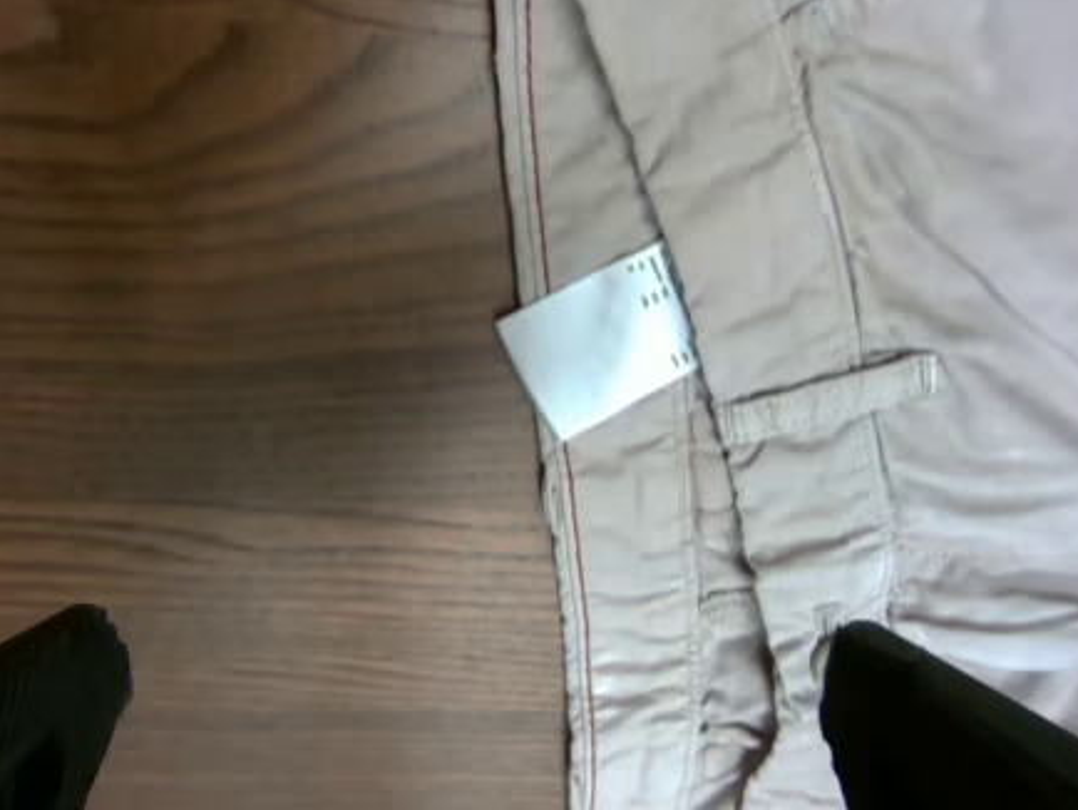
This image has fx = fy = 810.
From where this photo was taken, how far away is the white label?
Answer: ~8 inches
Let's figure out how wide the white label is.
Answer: ~2 inches
